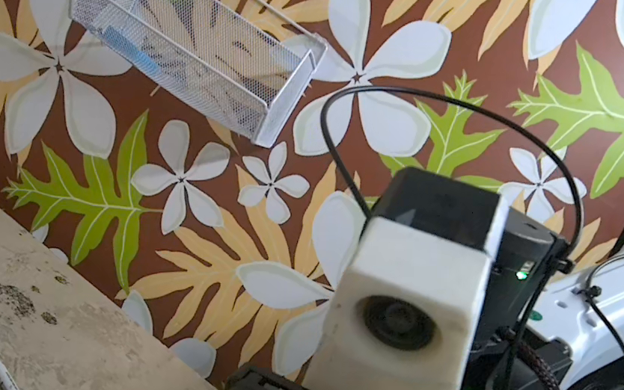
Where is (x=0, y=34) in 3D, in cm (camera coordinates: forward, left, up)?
(70.9, 45.1, 21.4)

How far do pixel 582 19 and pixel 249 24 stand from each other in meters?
0.399

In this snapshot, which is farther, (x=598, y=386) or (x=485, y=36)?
(x=485, y=36)

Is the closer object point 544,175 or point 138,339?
point 138,339

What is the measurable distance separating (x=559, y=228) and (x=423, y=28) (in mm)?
292

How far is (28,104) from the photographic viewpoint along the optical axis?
27.92 inches

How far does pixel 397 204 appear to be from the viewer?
0.445 feet

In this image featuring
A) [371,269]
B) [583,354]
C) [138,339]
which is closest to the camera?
[371,269]

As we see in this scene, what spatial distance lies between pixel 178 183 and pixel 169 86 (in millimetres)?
134

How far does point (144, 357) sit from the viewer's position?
22.42 inches

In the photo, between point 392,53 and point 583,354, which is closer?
point 583,354

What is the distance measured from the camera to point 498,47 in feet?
2.257

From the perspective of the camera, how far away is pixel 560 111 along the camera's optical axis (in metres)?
0.688

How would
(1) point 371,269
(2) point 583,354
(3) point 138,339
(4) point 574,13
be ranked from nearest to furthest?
1. (1) point 371,269
2. (2) point 583,354
3. (3) point 138,339
4. (4) point 574,13

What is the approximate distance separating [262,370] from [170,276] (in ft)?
1.848

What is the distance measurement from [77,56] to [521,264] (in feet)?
2.206

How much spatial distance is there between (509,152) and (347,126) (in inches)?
7.99

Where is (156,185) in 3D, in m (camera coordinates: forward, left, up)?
(0.706, 0.226, 0.011)

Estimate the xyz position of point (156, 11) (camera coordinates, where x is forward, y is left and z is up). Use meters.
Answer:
(0.698, 0.214, 0.226)

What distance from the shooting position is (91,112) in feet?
2.319

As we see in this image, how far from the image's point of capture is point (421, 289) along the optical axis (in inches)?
4.67

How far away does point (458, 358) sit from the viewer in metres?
0.126

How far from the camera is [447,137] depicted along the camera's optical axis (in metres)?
0.692
